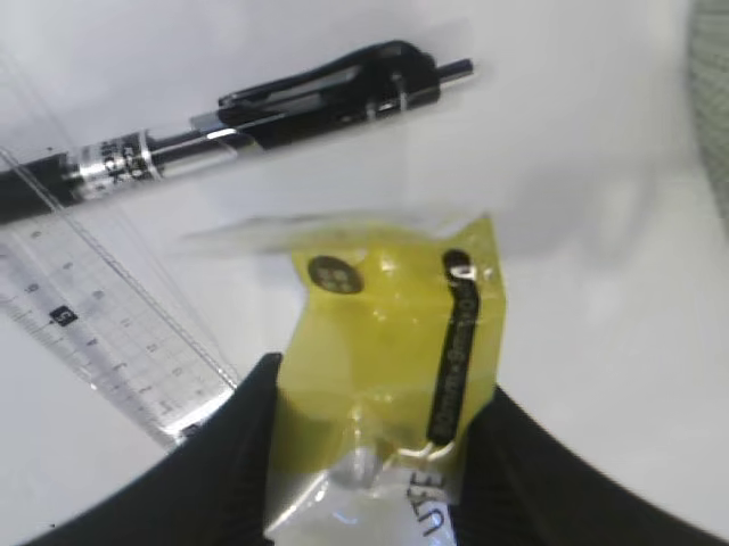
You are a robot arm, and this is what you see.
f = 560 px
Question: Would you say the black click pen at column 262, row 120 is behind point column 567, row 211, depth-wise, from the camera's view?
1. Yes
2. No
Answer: 2.

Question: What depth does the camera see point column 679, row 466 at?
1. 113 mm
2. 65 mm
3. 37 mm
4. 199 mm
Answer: 4.

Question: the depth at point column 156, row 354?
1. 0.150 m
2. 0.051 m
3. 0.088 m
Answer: 1.

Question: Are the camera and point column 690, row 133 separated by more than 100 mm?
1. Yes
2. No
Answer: 1.

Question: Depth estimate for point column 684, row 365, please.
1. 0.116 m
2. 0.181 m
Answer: 2.

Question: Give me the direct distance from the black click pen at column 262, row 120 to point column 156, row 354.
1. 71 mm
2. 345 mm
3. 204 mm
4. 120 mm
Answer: 1.

